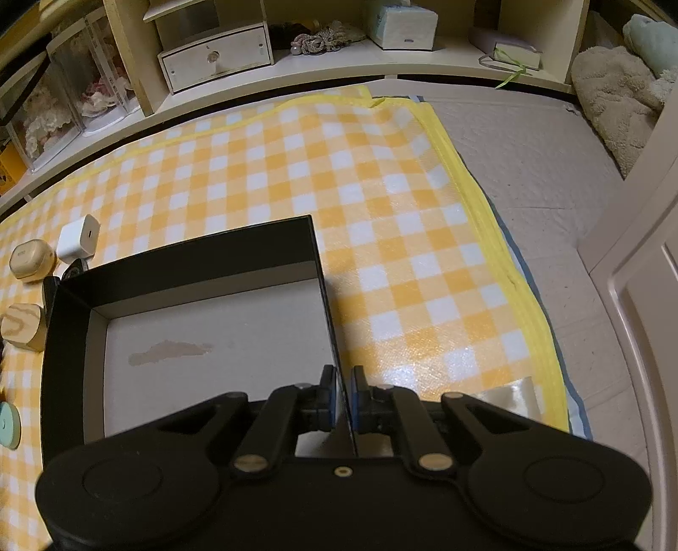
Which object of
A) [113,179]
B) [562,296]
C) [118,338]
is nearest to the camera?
[118,338]

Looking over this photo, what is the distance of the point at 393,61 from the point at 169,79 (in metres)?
0.347

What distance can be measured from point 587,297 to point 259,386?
0.979 ft

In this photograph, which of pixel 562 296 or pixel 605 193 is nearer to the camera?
pixel 562 296

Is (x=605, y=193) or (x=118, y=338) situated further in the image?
(x=605, y=193)

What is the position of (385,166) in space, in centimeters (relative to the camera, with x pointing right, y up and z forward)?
(3.5, 11.3, 26.2)

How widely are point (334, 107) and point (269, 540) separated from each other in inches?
13.77

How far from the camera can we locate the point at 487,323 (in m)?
0.191

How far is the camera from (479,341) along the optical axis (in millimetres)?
187

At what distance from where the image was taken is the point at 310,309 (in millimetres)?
218

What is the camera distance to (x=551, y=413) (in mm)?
162

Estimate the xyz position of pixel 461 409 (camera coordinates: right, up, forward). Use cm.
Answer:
(3.1, -3.1, 7.8)

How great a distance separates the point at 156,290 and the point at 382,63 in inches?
16.23

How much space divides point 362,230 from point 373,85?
26.7 cm

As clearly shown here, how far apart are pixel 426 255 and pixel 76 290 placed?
273 millimetres

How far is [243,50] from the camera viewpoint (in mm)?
350

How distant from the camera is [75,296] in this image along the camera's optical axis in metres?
0.179

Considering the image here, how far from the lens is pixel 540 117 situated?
35.6 centimetres

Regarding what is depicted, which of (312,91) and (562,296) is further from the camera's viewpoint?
(312,91)

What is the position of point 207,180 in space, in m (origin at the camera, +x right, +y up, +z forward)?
(-0.136, 0.111, 0.272)

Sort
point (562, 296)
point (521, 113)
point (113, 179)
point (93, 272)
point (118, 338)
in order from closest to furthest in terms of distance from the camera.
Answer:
point (93, 272) → point (118, 338) → point (562, 296) → point (113, 179) → point (521, 113)

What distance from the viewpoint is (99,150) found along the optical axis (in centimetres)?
35.5

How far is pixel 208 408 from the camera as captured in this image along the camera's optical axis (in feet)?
0.248
